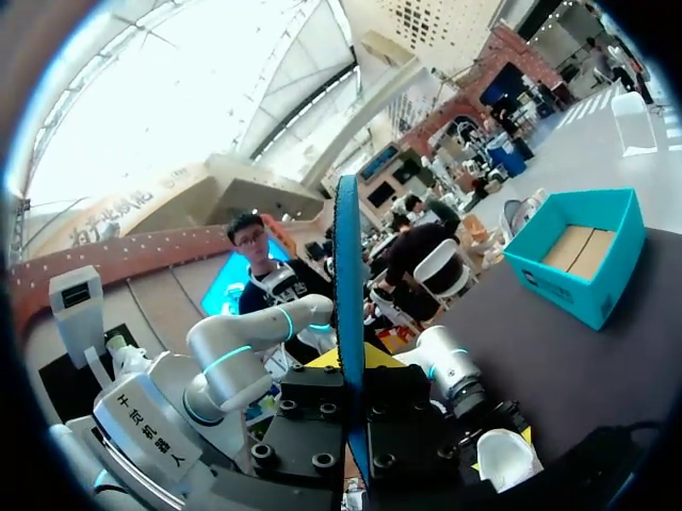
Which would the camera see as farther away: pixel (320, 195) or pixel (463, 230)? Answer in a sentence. Of pixel (320, 195) and pixel (463, 230), the one sitting further away is pixel (320, 195).
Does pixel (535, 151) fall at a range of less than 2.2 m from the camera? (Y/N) N.
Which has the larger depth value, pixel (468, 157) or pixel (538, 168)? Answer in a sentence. Depth comparison of pixel (468, 157) and pixel (538, 168): the farther is pixel (468, 157).
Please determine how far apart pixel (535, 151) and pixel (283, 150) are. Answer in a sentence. A string stretched from pixel (535, 151) to pixel (283, 150) would measure 7.36 m.
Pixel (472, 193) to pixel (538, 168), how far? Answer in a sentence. The estimated distance from pixel (538, 168) to pixel (472, 193) is 1.68 m.
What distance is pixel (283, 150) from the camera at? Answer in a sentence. In camera coordinates, pixel (283, 150) has a depth of 6.71 m.
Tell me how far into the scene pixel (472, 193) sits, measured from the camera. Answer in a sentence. The camera is separated from pixel (472, 193) by 4.23 m.
